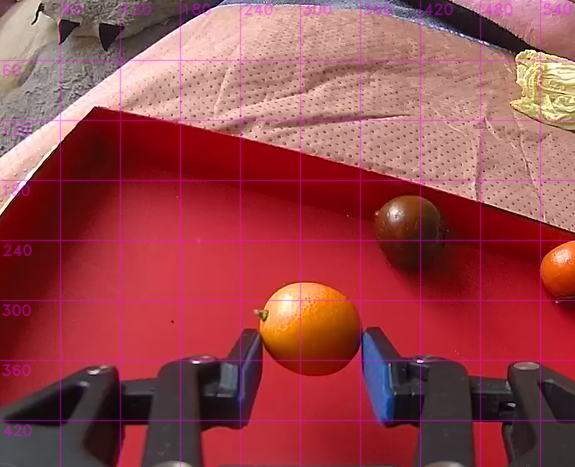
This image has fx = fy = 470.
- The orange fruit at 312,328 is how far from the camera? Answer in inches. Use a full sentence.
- The orange fruit at 312,328 has a depth from the camera of 5.7 in.
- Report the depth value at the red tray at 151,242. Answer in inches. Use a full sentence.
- The scene depth at the red tray at 151,242 is 9.3 in.
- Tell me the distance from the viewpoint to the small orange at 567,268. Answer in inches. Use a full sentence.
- The small orange at 567,268 has a depth from the camera of 9.6 in.
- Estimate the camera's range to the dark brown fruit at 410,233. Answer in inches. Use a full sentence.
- The depth of the dark brown fruit at 410,233 is 9.4 in.
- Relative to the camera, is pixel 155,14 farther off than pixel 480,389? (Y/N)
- Y.
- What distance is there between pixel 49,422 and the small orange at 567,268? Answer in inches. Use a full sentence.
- The segment joining pixel 49,422 and the small orange at 567,268 has a length of 10.7 in.
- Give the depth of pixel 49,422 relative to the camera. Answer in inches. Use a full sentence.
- Seen from the camera, pixel 49,422 lies at a depth of 3.2 in.
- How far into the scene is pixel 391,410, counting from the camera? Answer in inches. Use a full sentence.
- The range from the camera to pixel 391,410 is 3.9 in.
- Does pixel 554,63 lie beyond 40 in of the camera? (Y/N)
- N.
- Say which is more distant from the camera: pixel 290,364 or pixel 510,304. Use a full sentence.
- Comparing how far pixel 290,364 and pixel 510,304 are from the camera, the farther is pixel 510,304.
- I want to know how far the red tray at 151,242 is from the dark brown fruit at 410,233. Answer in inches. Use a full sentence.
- Taking depth into account, the red tray at 151,242 and the dark brown fruit at 410,233 are 5.3 in apart.
